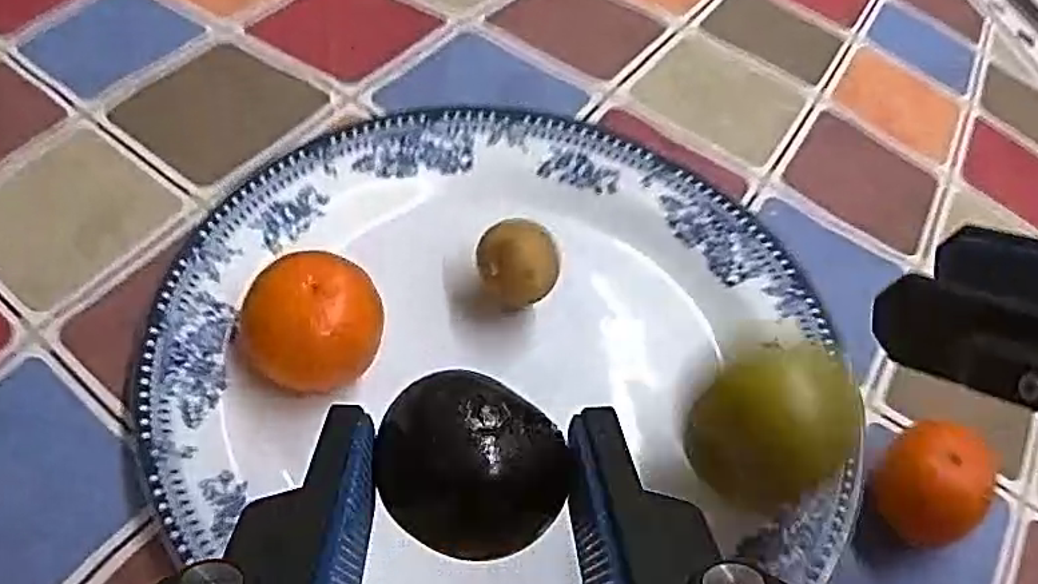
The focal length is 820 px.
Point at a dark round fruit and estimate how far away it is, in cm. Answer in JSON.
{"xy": [474, 479], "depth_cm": 10.7}
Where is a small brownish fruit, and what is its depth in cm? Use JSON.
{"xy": [517, 261], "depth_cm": 25.0}
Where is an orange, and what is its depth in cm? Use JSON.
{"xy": [310, 321], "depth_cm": 21.7}
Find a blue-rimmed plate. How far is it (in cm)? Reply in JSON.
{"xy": [214, 278], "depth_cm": 24.7}
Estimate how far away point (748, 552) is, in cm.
20.7
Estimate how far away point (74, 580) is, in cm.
18.9
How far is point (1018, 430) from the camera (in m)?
0.253
